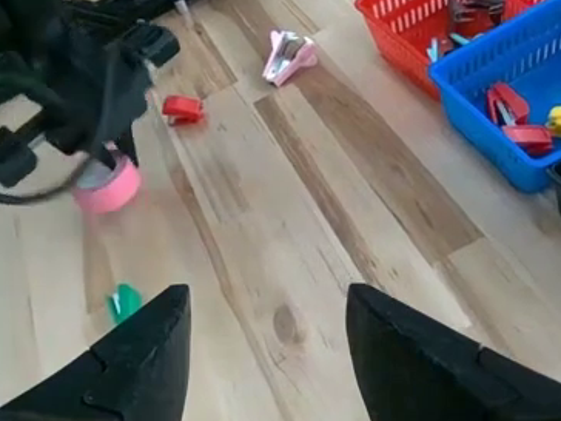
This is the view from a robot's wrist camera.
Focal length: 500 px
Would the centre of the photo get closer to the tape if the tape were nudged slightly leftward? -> No
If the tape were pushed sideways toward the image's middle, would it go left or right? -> Right
